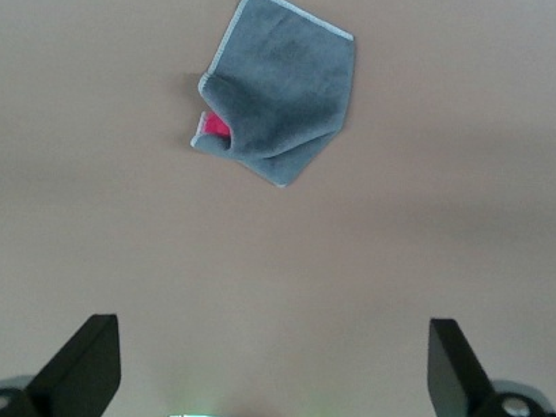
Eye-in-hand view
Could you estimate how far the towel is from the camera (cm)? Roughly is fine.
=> 57 cm.
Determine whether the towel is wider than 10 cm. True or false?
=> True.
